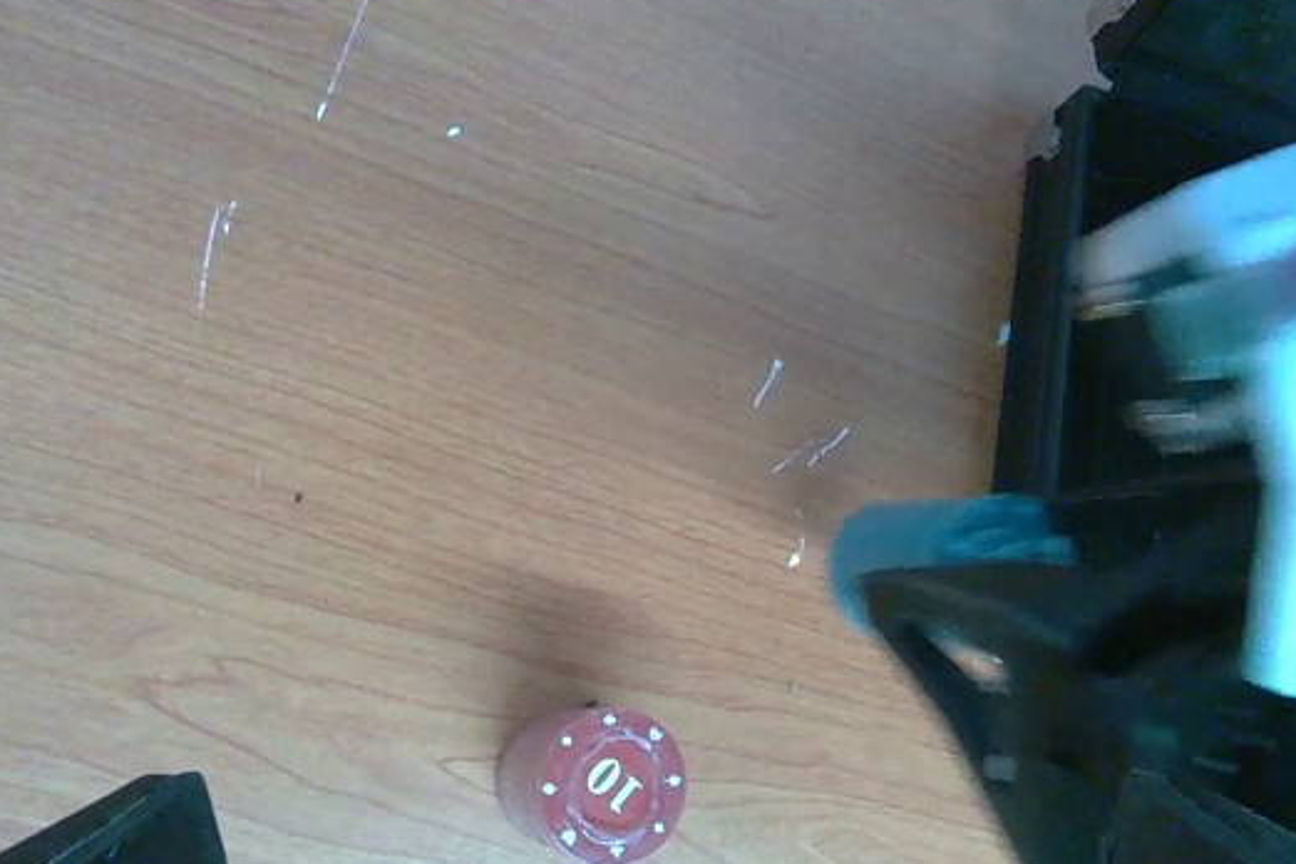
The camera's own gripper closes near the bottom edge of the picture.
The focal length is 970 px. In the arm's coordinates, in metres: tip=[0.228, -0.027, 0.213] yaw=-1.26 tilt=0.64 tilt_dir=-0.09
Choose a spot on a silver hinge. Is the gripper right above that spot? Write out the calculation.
Silver hinge: at (1116, 1)
Spot straight below the gripper: (474, 699)
Gap right in the picture: about 0.205 m
Gap up in the picture: about 0.230 m
Picture right, in the arm's axes = (cos(yaw), sin(yaw)) = (cos(-1.26), sin(-1.26)) = (0.306, -0.952)
Picture up, in the arm's axes = (-sin(yaw), cos(yaw)) = (0.952, 0.306)
Move = gap right * picture right + gap up * picture up = 0.205 * (0.306, -0.952) + 0.230 * (0.952, 0.306) = (0.282, -0.125) m
New position = tip + move = (0.228, -0.027) + (0.282, -0.125) = (0.510, -0.152) m
Length of the move = sqrt(0.282^2 + (-0.125)^2) = 0.308 m
Lined up (within 0.02 m)? 0.308 >= 0.02, so no
